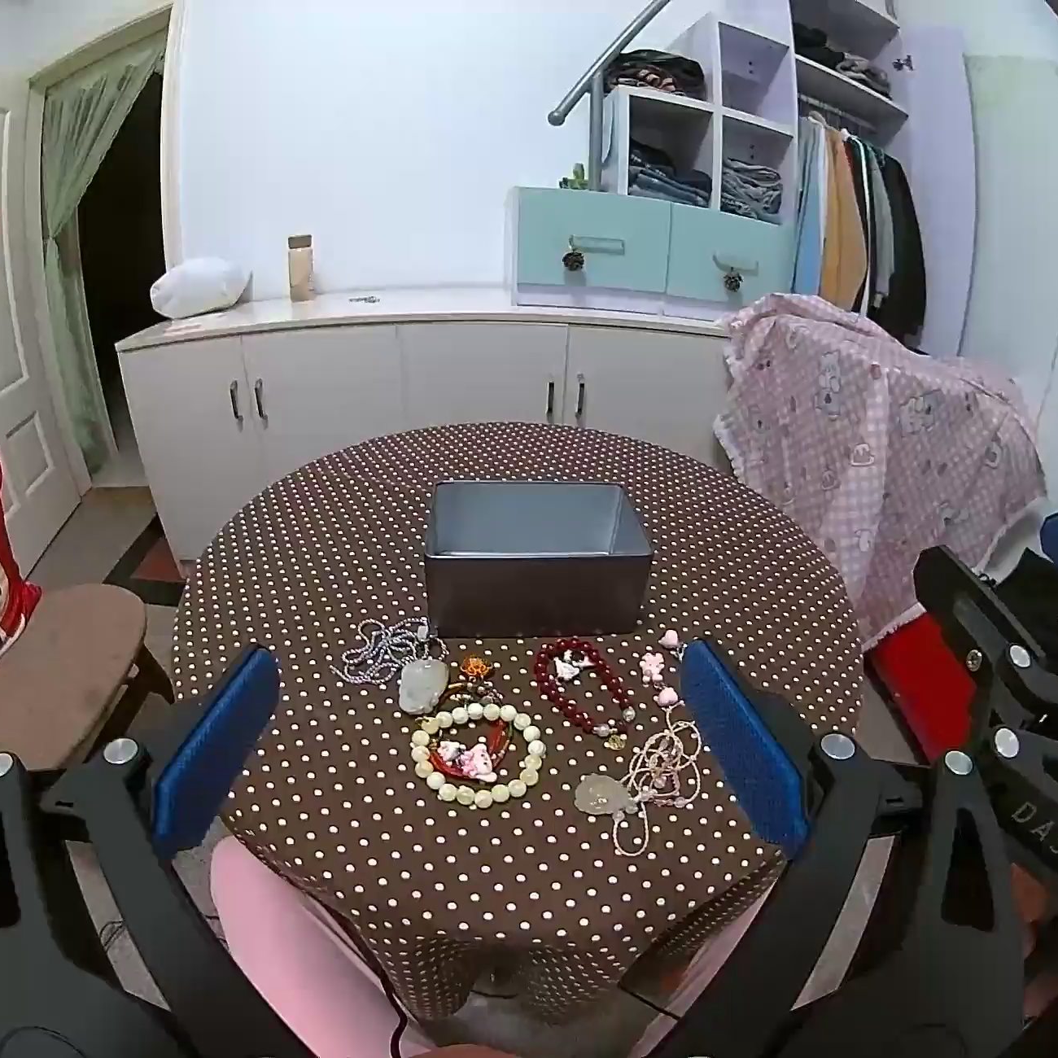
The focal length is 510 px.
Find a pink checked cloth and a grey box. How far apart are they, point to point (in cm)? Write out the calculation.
Pink checked cloth: at (876, 439), depth ≈ 66.3 cm
Grey box: at (536, 561), depth ≈ 29.3 cm
Offset across the image ≈ 66.1 cm
Depth offset = 66.3 − 29.3 = 37.0 cm
Straight-line distance = √(offset across the image² + depth offset²) = √(66.1² + 37.0²) = 75.8 cm
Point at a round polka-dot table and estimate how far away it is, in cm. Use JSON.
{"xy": [331, 536], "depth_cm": 42.3}
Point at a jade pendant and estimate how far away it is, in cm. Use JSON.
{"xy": [400, 664], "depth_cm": 30.1}
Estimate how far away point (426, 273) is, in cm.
139.7
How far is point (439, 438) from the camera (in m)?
0.599
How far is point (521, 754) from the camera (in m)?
0.249
